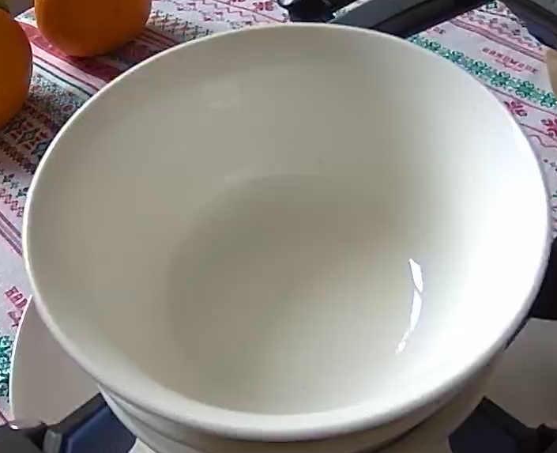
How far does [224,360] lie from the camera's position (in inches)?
5.58

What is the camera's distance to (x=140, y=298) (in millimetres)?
138

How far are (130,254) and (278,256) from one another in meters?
0.039

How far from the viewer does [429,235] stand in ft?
0.472

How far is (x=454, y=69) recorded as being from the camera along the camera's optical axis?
0.133 meters

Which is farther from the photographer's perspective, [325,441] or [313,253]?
[313,253]

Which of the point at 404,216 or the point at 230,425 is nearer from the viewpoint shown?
the point at 230,425

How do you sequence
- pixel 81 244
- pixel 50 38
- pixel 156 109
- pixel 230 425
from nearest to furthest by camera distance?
1. pixel 230 425
2. pixel 81 244
3. pixel 156 109
4. pixel 50 38

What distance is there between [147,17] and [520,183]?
1.082 feet

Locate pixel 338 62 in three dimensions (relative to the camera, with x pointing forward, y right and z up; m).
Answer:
(0.149, 0.015, 0.043)

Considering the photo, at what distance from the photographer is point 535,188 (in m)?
0.109

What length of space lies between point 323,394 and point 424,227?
1.91 inches

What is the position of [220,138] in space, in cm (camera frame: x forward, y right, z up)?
(15.6, -1.6, 2.3)

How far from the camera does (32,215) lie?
0.113m

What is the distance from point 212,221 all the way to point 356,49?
0.059 metres

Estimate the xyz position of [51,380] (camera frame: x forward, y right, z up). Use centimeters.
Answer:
(17.5, -7.3, -4.9)

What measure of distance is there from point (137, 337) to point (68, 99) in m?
0.263

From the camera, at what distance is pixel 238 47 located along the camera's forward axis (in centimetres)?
14.9

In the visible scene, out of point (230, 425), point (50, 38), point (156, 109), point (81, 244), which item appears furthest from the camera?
point (50, 38)

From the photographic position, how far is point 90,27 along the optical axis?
35.1 cm

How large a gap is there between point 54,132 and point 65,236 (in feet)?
0.760

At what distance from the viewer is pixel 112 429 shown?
118mm

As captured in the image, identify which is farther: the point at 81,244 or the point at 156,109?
the point at 156,109
